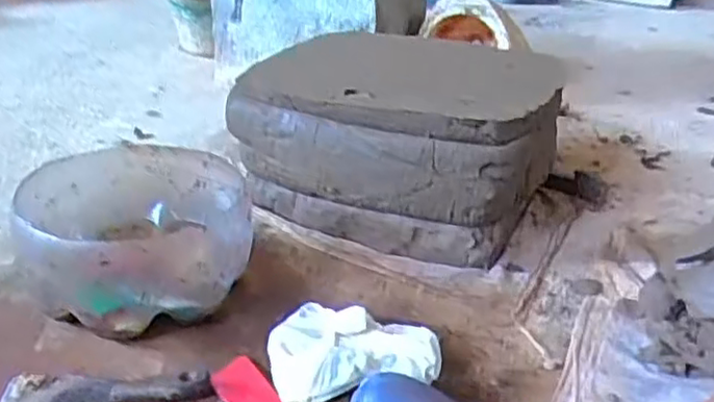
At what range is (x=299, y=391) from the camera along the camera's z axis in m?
0.667

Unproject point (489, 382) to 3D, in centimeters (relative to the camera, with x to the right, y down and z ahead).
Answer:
(13.3, 18.1, 71.2)

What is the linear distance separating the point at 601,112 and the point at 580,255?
623 mm

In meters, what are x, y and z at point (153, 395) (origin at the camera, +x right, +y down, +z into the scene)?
(-0.185, 0.176, 0.653)

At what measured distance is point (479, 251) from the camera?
881 millimetres

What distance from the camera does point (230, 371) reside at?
70.6 centimetres

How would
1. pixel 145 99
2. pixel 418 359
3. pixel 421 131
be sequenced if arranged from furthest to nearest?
pixel 145 99, pixel 421 131, pixel 418 359

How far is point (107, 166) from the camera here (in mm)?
883

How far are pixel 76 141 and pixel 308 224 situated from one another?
0.523 m

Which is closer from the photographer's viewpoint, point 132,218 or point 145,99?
point 132,218

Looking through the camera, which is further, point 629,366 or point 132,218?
point 132,218

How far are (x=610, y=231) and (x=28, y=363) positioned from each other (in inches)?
29.24

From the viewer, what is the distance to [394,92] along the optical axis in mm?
1292

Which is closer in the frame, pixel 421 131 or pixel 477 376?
pixel 477 376

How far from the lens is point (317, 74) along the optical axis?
129.1cm

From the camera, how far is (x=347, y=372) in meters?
0.661

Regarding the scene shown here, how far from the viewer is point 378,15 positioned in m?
1.359

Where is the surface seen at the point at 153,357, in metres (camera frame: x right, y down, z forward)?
(-0.204, 0.157, 0.721)

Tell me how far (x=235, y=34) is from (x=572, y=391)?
3.582 feet

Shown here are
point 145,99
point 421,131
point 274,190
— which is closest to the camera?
point 421,131

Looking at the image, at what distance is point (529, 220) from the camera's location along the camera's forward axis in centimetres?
101.0

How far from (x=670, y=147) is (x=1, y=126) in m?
1.182

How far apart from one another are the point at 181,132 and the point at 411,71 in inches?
17.12
